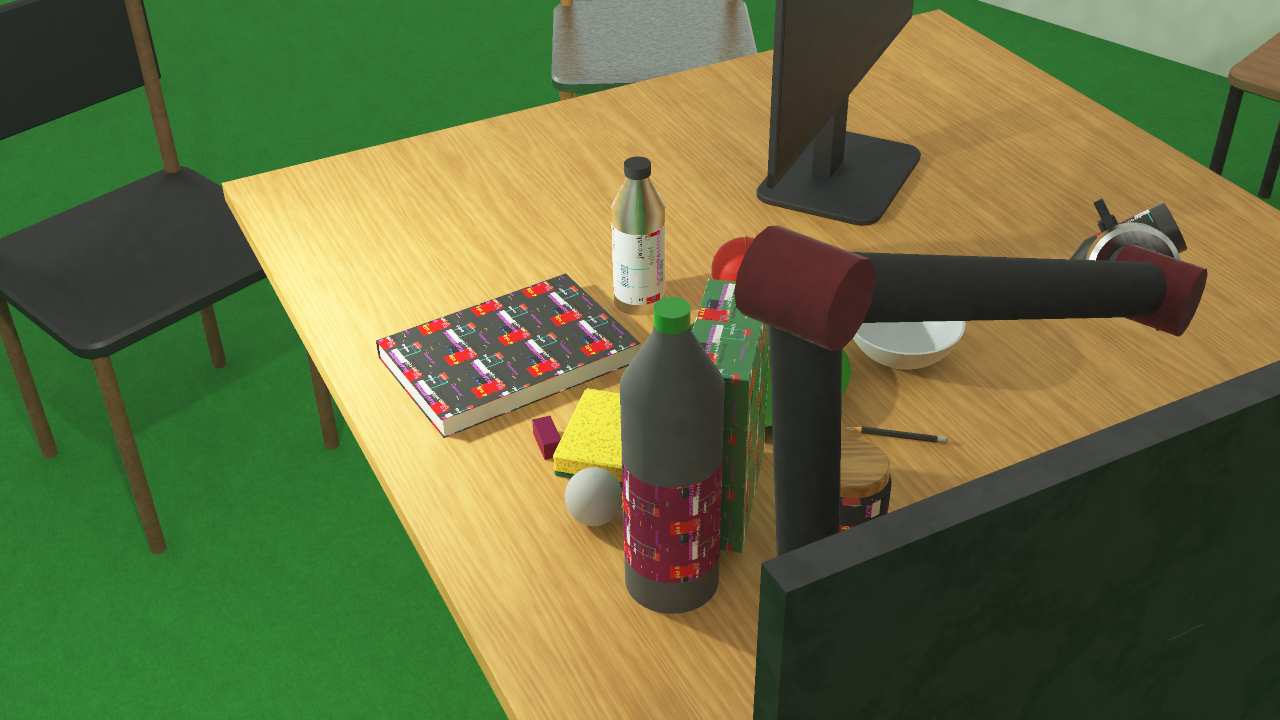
The photo places the book at column 506, row 353 at a depth of 1.57 m.
Measured from the camera, the bottle at column 638, row 241 is 1.61 m away.
Point column 547, row 392 lies at roughly 1.55 m from the camera.
The monitor at column 818, row 98 is at a depth of 1.73 m.
The distance separating point column 547, row 392 and the bottle at column 638, row 241 is roughly 0.21 m.
The distance from the camera to the ball at column 593, row 496 is 1.35 m.
From the lens, point column 488, row 383 is about 1.53 m away.
